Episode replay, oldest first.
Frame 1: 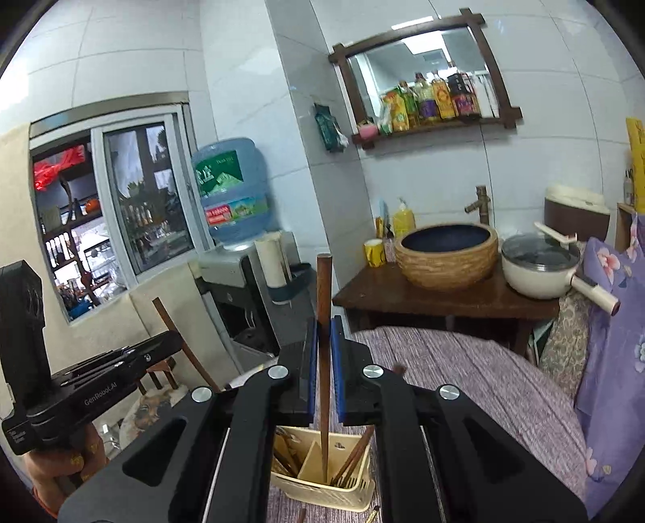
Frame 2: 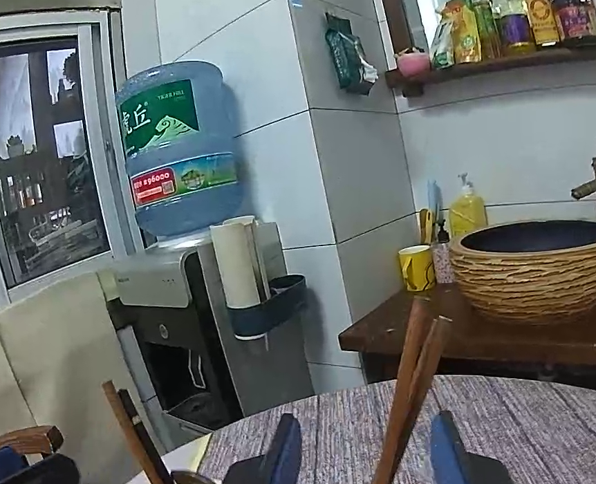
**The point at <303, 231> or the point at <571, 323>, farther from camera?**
point at <303, 231>

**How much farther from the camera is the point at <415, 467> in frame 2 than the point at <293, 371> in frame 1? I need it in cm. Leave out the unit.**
31

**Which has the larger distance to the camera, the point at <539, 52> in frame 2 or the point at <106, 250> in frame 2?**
point at <106, 250> in frame 2

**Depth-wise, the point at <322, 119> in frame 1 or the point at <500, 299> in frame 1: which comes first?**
point at <500, 299> in frame 1

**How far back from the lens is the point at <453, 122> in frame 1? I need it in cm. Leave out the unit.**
73

